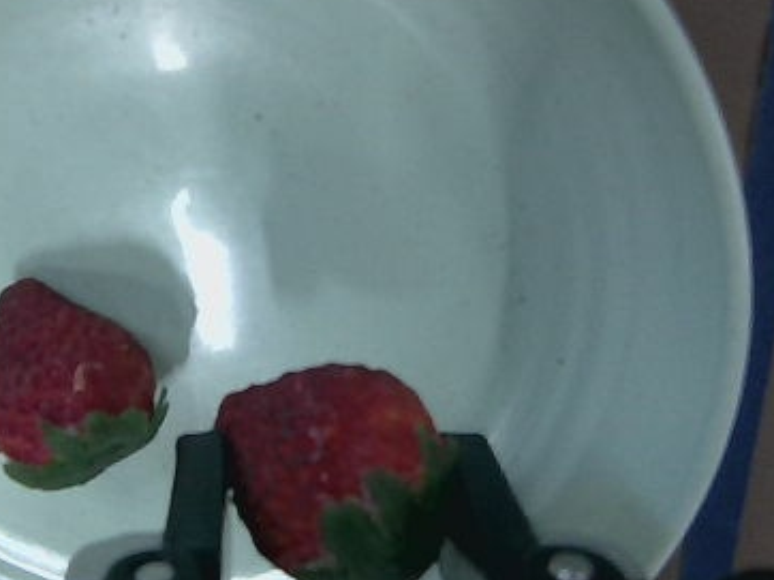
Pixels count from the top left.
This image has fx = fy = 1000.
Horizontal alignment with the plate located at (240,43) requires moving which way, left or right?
left
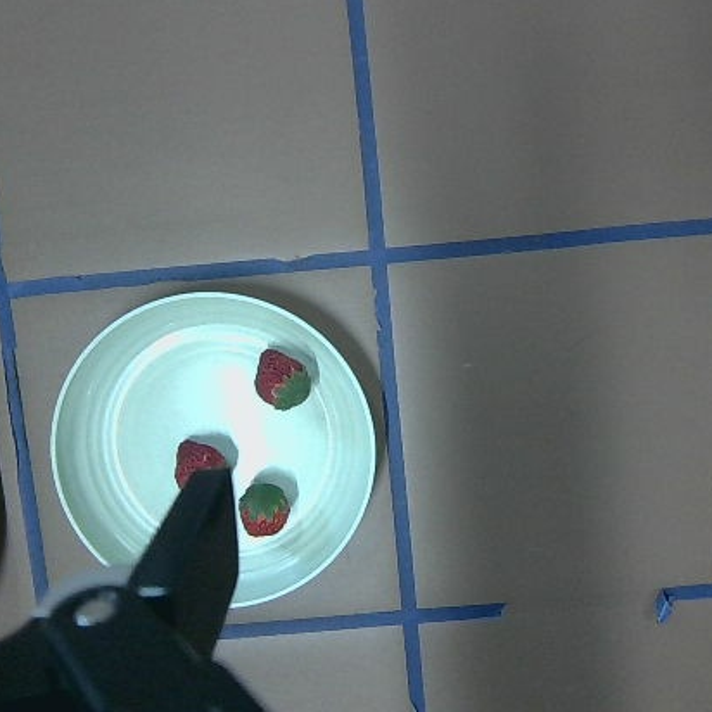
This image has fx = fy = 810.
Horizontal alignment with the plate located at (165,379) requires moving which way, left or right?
left
